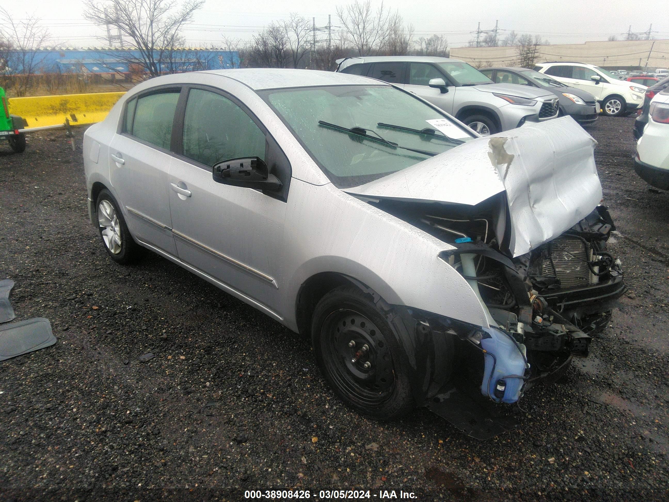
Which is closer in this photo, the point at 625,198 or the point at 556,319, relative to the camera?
the point at 556,319

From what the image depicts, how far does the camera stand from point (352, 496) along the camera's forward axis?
205 cm

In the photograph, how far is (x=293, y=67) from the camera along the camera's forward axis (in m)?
20.8

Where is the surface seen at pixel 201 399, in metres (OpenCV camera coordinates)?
(-0.75, 0.84, 2.61)

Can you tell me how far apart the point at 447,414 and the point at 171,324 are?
210 cm

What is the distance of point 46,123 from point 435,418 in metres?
10.9

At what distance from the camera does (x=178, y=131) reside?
3232 millimetres

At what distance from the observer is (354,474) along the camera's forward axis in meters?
2.14

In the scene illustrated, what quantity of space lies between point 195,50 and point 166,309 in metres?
18.4

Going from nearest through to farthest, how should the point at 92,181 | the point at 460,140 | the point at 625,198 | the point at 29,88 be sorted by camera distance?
the point at 460,140 → the point at 92,181 → the point at 625,198 → the point at 29,88

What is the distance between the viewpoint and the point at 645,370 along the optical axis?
9.42 feet

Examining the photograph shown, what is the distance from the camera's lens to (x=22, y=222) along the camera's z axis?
5316mm

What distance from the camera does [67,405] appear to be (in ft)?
8.30

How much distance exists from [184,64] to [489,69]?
994 centimetres

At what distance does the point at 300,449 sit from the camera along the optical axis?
227 centimetres

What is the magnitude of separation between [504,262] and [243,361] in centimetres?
172

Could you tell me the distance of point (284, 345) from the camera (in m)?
3.14

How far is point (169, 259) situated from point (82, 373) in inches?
41.1

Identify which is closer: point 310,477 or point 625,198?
point 310,477

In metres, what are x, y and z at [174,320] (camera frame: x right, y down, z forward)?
(-1.19, 0.52, 3.42)

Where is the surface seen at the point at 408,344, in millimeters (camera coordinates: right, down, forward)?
(339, 430, 2117)

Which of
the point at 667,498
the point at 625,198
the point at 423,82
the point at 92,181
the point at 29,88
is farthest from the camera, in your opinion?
the point at 29,88

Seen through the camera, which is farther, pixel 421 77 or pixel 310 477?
pixel 421 77
